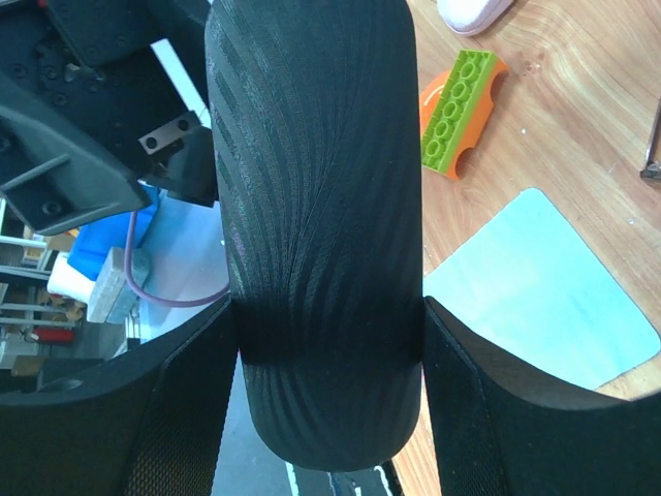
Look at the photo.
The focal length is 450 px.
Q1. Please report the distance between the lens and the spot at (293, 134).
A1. 118 mm

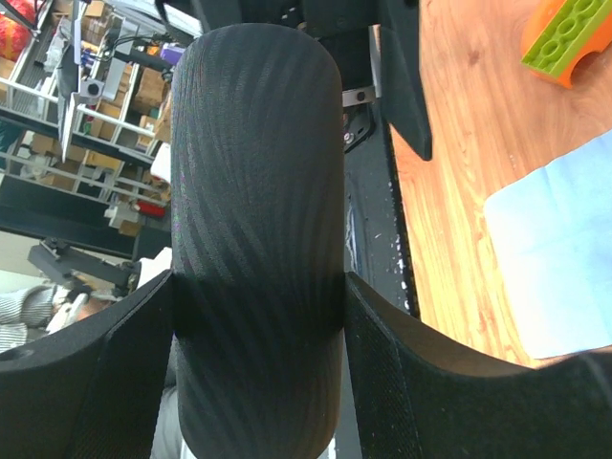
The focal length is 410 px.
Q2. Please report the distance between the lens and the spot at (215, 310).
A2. 121 mm

